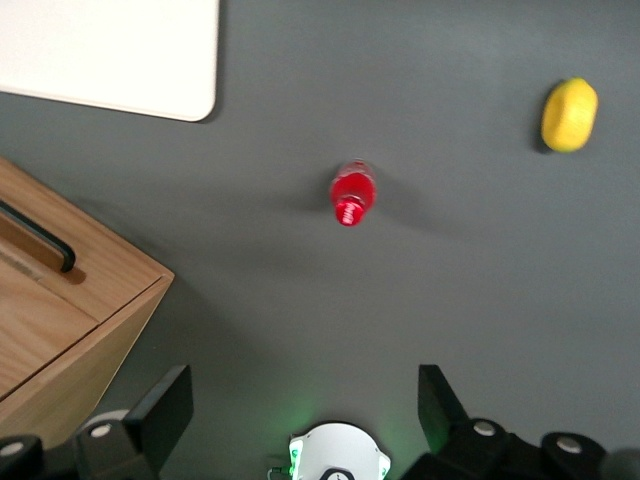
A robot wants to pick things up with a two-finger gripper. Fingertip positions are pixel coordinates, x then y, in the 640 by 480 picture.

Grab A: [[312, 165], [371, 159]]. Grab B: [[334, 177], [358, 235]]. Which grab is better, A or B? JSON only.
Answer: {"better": "B", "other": "misses"}

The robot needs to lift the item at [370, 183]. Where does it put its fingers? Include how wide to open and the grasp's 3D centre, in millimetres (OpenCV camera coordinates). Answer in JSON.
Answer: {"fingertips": [[328, 195], [376, 204]], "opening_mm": 50, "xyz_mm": [28, -42, 399]}

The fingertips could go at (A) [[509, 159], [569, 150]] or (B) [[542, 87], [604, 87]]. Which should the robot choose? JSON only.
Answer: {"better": "B", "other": "finger_hits_object"}

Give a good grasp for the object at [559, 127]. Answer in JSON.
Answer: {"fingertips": [[537, 109], [596, 115]]}

